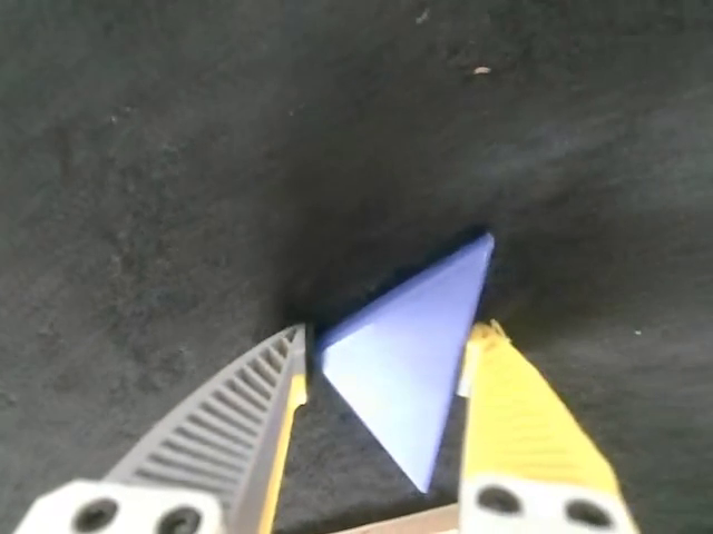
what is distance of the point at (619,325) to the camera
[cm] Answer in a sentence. The point at (619,325) is at a depth of 12.1 centimetres.
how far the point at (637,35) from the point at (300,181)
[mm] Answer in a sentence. Measured in 3D, the distance from the point at (637,35) to the point at (300,181) is 71 millimetres.
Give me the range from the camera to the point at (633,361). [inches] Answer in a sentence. The point at (633,361) is at a depth of 4.9 inches.
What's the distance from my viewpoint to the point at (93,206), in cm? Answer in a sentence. Along the camera's viewing axis, the point at (93,206) is 12.0 centimetres out.
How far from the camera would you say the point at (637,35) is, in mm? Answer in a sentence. The camera sees the point at (637,35) at a depth of 94 millimetres.
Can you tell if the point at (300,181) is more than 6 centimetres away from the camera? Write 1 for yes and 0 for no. 1
